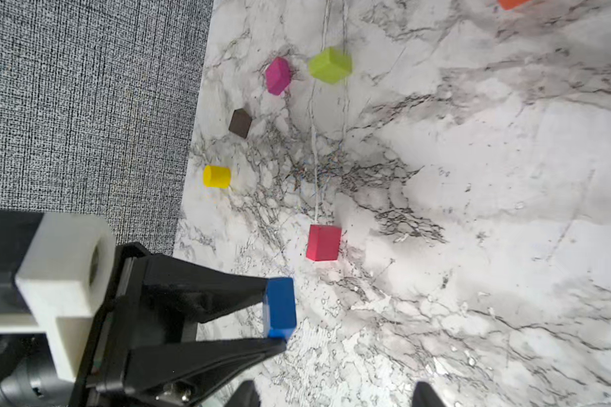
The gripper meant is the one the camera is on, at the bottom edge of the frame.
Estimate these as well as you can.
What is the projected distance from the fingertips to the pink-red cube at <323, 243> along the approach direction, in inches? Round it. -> 8 inches.
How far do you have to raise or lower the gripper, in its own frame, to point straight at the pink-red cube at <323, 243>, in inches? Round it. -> 3 inches down.
